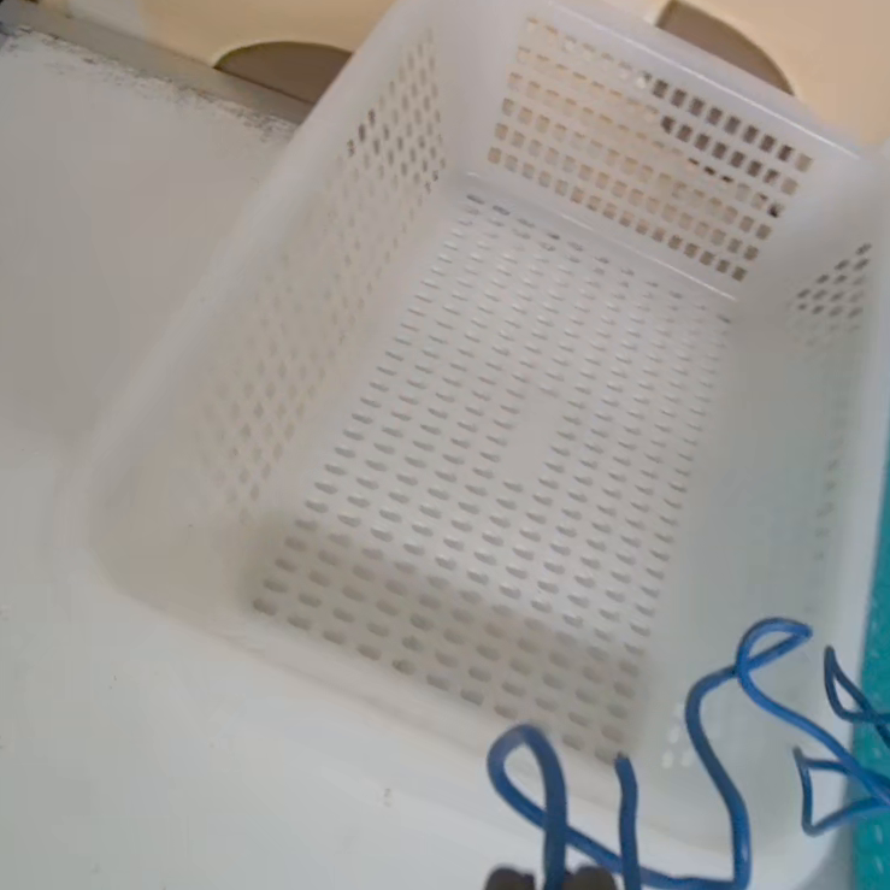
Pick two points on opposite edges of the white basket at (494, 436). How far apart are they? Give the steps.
Physical span ≈ 26.6 cm
Edges: (244, 214), (864, 595)
Span in pixels = √((864 − 244)² + (595 − 214)²) = 728 px
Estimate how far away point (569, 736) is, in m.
0.35
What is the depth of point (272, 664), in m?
0.24
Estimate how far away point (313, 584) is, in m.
0.35
